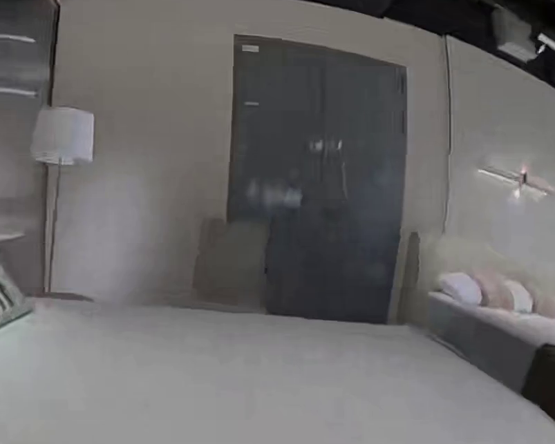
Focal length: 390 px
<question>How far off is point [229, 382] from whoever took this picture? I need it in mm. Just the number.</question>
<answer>751</answer>
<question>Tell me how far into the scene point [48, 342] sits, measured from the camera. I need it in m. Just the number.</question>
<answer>0.815</answer>
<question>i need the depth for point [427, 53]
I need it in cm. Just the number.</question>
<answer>333.9</answer>
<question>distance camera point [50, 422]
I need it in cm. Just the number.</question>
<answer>47.0</answer>
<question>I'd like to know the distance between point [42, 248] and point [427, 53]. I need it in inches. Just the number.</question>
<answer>141.8</answer>
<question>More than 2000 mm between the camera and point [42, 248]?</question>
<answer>Yes</answer>
